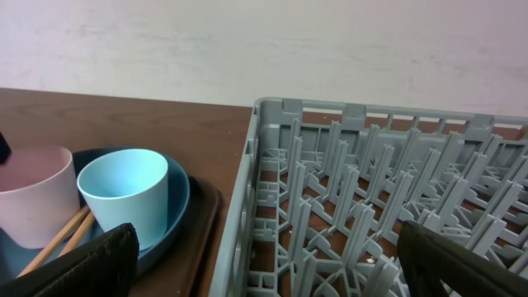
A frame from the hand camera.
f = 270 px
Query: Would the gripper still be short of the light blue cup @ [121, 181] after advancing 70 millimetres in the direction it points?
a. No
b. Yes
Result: b.
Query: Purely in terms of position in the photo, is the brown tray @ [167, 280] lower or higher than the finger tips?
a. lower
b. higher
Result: a.
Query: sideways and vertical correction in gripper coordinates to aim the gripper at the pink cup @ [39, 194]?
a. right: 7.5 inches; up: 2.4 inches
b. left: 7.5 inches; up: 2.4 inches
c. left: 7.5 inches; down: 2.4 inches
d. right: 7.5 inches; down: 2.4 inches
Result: c.
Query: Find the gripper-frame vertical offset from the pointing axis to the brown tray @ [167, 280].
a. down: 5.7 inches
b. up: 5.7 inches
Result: a.
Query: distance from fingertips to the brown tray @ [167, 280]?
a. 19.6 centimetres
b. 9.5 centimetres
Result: a.
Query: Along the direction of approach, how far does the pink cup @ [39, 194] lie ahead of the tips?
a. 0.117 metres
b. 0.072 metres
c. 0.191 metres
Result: a.
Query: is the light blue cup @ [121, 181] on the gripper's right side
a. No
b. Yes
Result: a.
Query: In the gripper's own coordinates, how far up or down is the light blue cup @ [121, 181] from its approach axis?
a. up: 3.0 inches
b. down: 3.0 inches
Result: b.
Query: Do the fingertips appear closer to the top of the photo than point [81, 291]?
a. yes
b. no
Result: a.
